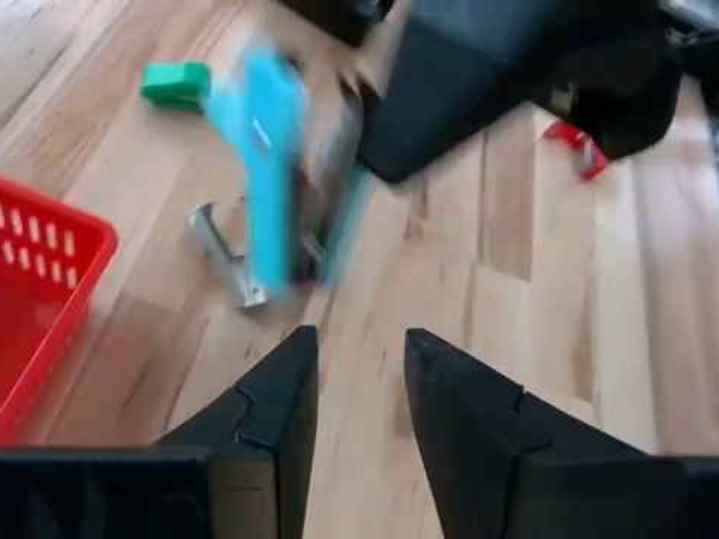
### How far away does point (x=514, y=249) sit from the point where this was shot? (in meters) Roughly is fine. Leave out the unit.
0.34

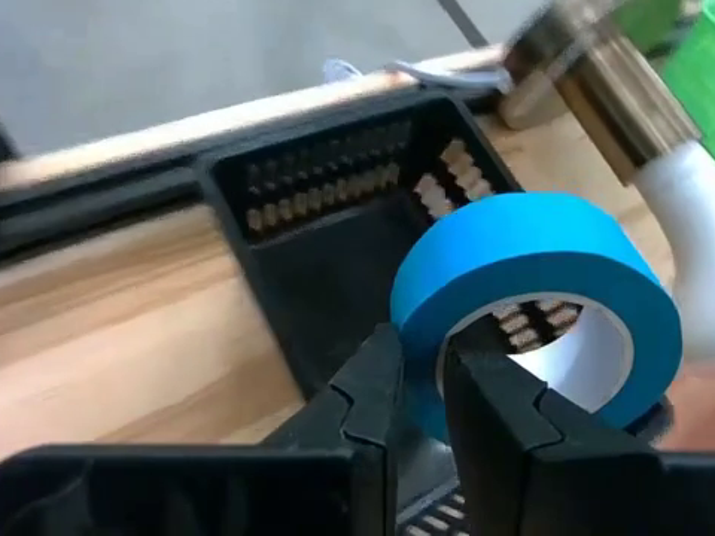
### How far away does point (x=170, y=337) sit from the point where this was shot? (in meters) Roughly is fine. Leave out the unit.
0.19

